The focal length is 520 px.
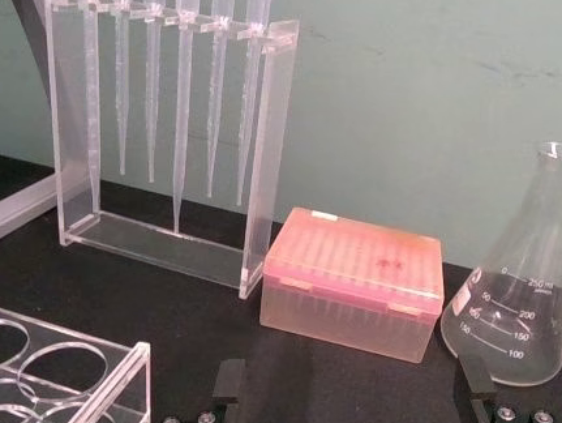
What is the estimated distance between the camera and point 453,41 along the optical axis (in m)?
0.643

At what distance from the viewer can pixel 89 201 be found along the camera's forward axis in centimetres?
41.8

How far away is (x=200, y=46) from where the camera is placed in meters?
0.745

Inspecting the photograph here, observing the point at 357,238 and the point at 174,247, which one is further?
the point at 174,247

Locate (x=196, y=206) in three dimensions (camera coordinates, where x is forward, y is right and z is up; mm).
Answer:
(489, -79, 4)

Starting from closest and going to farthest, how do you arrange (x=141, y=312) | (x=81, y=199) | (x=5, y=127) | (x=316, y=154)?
1. (x=141, y=312)
2. (x=81, y=199)
3. (x=316, y=154)
4. (x=5, y=127)

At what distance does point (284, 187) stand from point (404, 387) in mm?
509

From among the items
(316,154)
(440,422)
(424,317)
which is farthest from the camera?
(316,154)

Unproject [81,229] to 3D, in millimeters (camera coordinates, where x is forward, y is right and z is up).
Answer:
(419, -159, -14)

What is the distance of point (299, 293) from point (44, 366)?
156mm

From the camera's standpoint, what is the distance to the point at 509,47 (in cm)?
62.8

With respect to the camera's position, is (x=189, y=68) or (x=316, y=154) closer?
(x=189, y=68)

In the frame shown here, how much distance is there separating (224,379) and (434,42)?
604mm

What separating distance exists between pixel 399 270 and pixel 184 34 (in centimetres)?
20.8

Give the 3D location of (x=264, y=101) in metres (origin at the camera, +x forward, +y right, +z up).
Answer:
(0.325, -0.010, 0.069)

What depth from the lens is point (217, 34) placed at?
323mm

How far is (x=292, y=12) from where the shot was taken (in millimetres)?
689

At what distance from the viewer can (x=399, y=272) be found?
13.41 inches

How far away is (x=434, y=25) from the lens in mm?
641

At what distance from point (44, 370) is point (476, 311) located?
10.42 inches

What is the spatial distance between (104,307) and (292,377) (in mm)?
136

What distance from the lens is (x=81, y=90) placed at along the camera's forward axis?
37.0cm

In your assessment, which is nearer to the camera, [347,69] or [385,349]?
[385,349]
